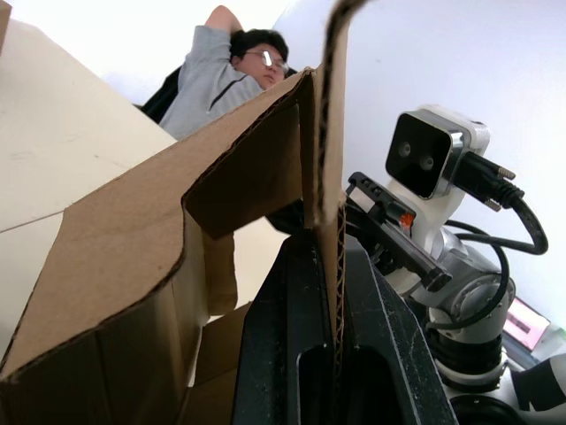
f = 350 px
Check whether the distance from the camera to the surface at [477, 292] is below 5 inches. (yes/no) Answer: no
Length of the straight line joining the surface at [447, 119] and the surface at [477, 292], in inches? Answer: roughly 5.7 inches
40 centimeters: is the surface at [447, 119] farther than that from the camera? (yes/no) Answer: no
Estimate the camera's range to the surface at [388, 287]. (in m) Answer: The surface at [388, 287] sits about 0.070 meters away.
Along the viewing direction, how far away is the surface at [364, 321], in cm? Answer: Close to 6.2 centimeters.
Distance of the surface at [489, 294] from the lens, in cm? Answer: It's roughly 26.4 centimeters from the lens.
